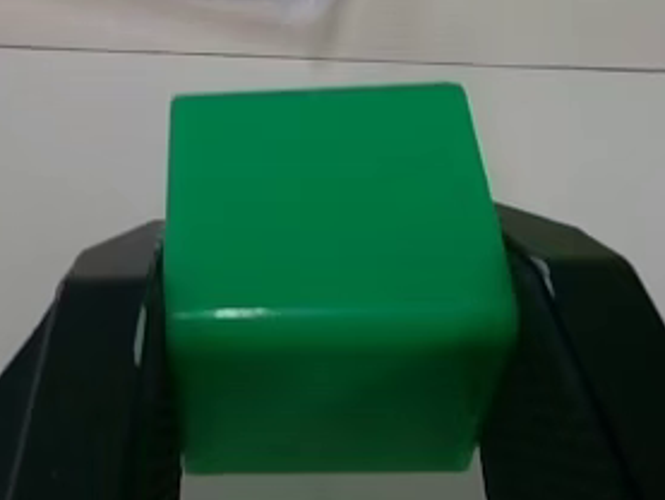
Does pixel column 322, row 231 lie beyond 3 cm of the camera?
yes

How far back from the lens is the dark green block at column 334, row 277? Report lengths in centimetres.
around 7.6 cm

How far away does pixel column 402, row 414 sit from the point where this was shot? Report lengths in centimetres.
around 8.3 cm

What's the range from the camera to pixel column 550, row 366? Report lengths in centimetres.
around 6.9 cm

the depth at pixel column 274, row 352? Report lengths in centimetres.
around 7.5 cm

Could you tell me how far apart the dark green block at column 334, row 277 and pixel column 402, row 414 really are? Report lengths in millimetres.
around 15 mm

